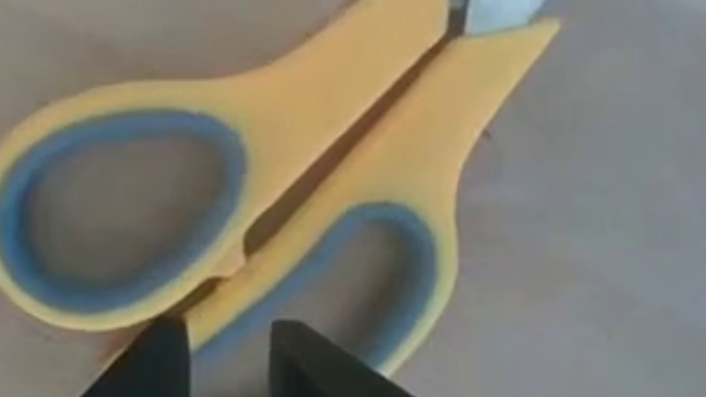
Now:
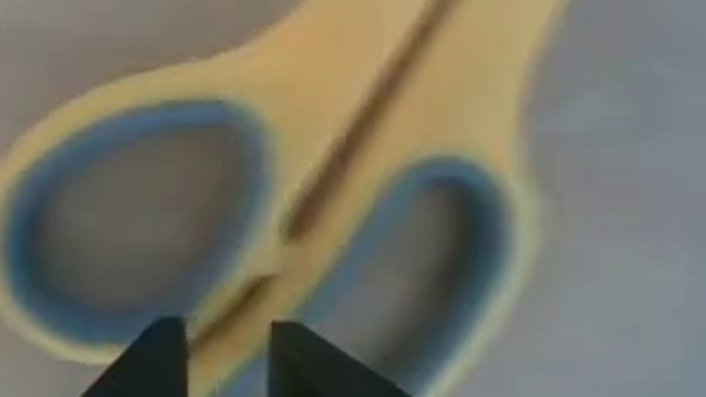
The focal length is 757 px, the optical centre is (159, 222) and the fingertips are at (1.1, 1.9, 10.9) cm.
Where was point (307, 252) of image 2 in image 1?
[260, 263]
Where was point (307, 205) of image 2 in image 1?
[268, 223]
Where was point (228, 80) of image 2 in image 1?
[220, 101]
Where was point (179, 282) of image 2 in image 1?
[147, 270]
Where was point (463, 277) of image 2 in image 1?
[390, 305]
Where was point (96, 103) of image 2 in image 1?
[103, 99]
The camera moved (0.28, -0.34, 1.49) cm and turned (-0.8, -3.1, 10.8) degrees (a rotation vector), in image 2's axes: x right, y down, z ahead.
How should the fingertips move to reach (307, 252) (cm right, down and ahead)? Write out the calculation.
In image 1: (260, 263)
Lens distortion: small
Corrected for the turn = (260, 263) rotated by (0.8, 3.1, -10.8) degrees = (307, 229)
Parallax in y = 229 − 252 = -23 px
Pixels from centre = 229 − 222 = 7 px
Depth = (focal length × move down − pixels from centre × move ahead) ÷ parallax = (757 × (-0.34) − 7 × 1.49) ÷ (-23) = (-257.38 − 10.43) ÷ (-23) = -267.81 ÷ (-23) = 11.6 cm
Right of the camera = (x − centre x) × depth ÷ focal length = (307 − 159) × 11.6 ÷ 757 = 2.3 cm
Down from the camera = (y − centre y) × depth ÷ focal length = (252 − 222) × 11.6 ÷ 757 = 0.5 cm
Offset = (right, down, depth) − fingertips = (2.3, 0.5, 11.6) − (1.1, 1.9, 10.9) = (1.2, -1.4, 0.7) cm
Between the fingers? maybe
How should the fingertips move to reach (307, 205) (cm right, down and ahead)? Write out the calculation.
In image 1: (268, 223)
Lens distortion: small
Corrected for the turn = (268, 223) rotated by (0.8, 3.1, -10.8) degrees = (307, 188)
Parallax in y = 188 − 205 = -17 px
Pixels from centre = 188 − 222 = -34 px
Depth = (focal length × move down − pixels from centre × move ahead) ÷ parallax = (757 × (-0.34) − (-34) × 1.49) ÷ (-17) = (-257.38 − (-50.66)) ÷ (-17) = -206.72 ÷ (-17) = 12.2 cm
Right of the camera = (x − centre x) × depth ÷ focal length = (307 − 159) × 12.2 ÷ 757 = 2.4 cm
Down from the camera = (y − centre y) × depth ÷ focal length = (205 − 222) × 12.2 ÷ 757 = -0.3 cm
Offset = (right, down, depth) − fingertips = (2.4, -0.3, 12.2) − (1.1, 1.9, 10.9) = (1.3, -2.2, 1.3) cm
Between the fingers? no
